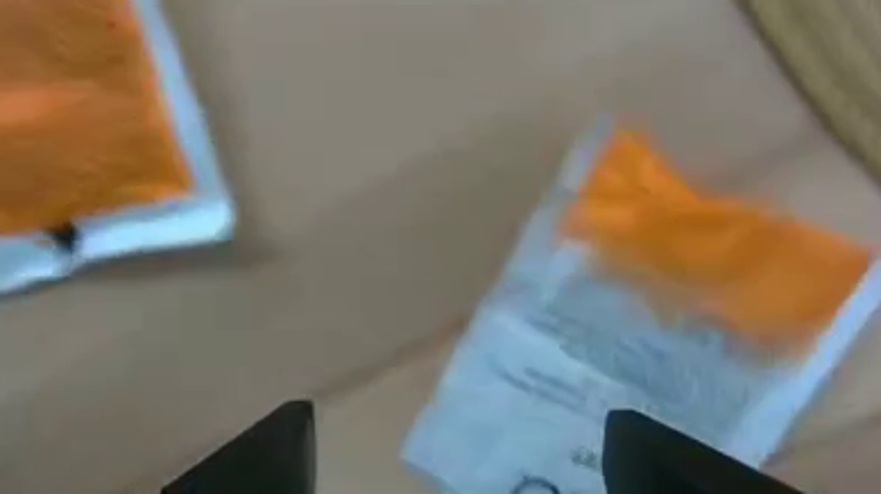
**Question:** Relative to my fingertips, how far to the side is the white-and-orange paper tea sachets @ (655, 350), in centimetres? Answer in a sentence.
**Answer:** The lateral move that lines the hand up with the white-and-orange paper tea sachets @ (655, 350) is 3.7 centimetres to the right.

